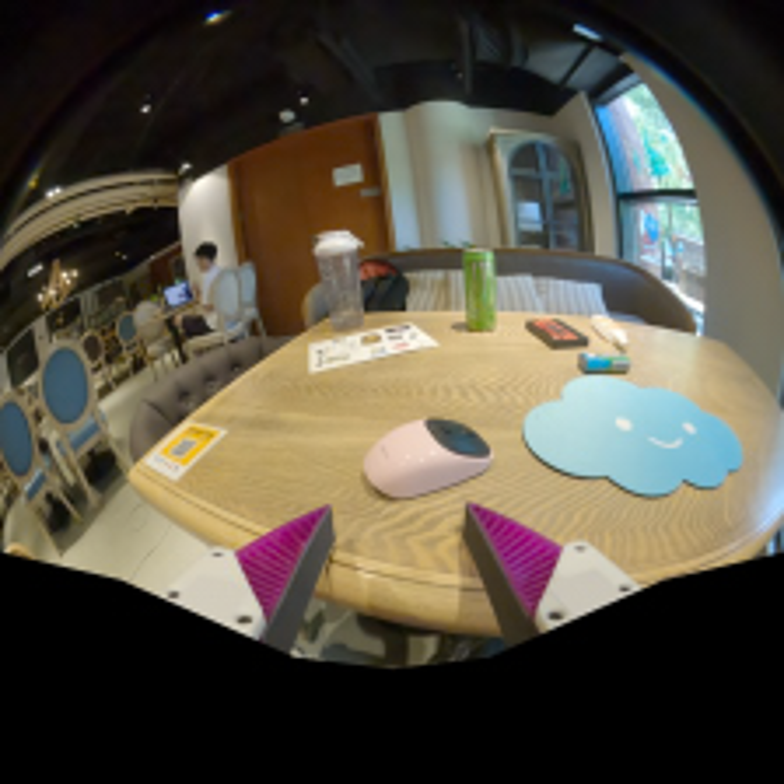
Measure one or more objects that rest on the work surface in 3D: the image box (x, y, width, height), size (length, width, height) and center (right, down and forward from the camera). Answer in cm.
pink computer mouse: [364, 420, 130, 77]; [9.9, 4.7, 3.5]; [2.9, 5.4, 24.0] cm

